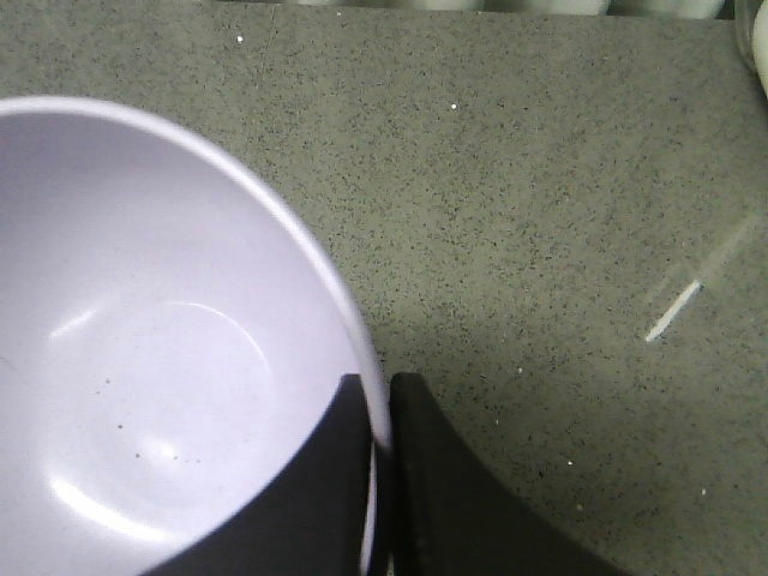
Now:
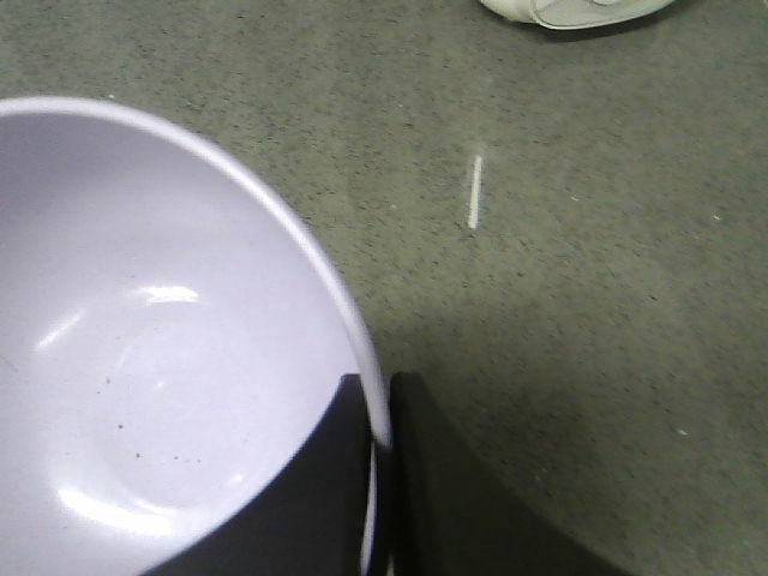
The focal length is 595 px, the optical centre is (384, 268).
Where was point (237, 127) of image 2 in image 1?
[500, 227]
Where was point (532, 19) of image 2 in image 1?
out of view
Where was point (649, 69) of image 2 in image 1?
out of view
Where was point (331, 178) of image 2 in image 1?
[614, 322]
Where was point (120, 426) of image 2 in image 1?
moved
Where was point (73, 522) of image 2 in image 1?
moved
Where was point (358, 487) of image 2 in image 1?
on the gripper
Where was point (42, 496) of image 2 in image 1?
moved
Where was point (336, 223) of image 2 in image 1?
[617, 384]
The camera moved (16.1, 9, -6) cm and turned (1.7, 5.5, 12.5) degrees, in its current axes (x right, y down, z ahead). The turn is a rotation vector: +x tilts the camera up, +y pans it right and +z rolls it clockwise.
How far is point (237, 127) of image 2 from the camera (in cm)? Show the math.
Same point in image 1: (500, 227)
Lens distortion: small
Without the rotation = (500, 227) rotated by (-1.7, -5.5, -12.5) degrees = (432, 227)
Shift in x = 432 - 237 = 195 px
Pixels from centre = 432 - 384 = 48 px
Depth = (focal length * move right - pixels from centre * move ahead) / shift = (595 * 16.1 - 48 * (-6)) / 195 = (9579.5 - (-288)) / 195 = 9867.5 / 195 = 50.6 cm
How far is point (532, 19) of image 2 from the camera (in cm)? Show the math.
Same point in image 1: out of view, so can't triangulate
Depth by eye: about 49.2 cm
